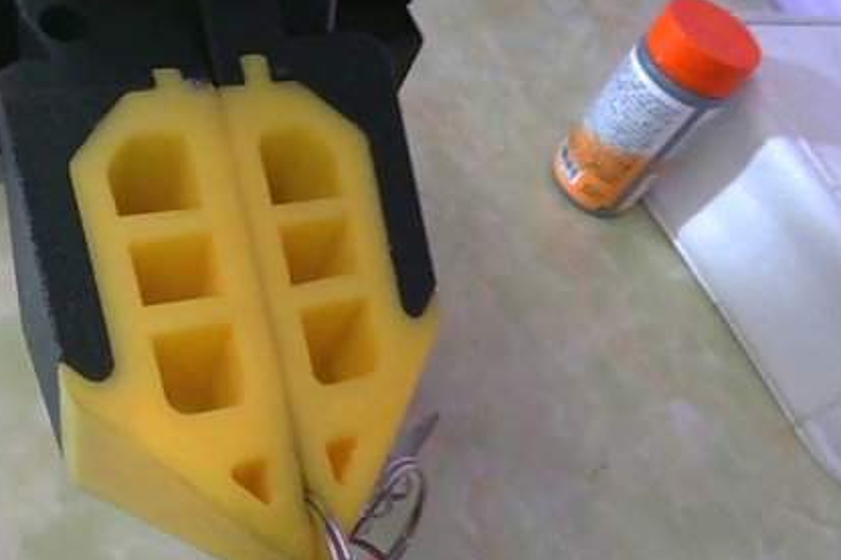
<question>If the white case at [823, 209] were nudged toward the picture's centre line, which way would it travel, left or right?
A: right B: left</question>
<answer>B</answer>
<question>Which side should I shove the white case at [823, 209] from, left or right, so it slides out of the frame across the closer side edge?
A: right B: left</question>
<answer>B</answer>
